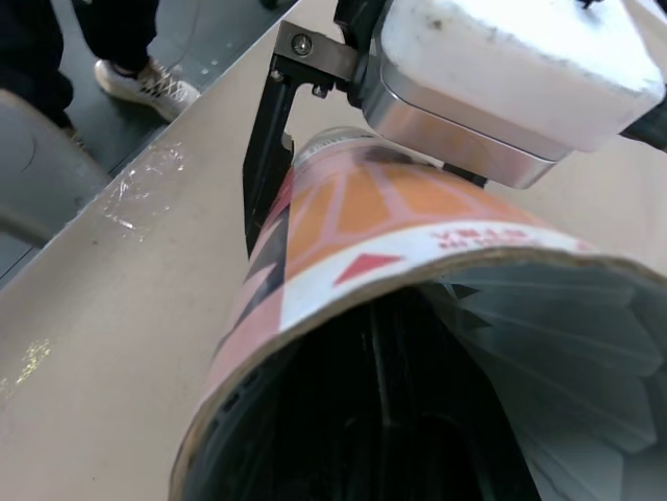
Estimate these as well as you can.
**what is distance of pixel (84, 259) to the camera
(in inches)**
Its depth is about 6.7 inches.

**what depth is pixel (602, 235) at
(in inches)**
Estimated at 10.6 inches.

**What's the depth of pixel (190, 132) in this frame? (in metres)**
Approximately 0.203 metres.

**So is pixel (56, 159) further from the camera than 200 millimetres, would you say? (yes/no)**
Yes.

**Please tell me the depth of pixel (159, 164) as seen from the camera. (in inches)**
7.6 inches, roughly.

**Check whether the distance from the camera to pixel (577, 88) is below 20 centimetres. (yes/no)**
Yes.

